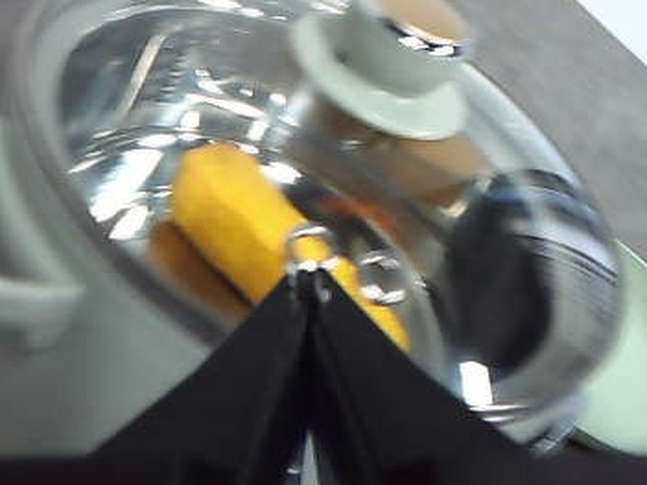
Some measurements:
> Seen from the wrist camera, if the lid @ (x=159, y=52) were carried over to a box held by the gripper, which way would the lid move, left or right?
Right
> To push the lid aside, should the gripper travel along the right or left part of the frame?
Left
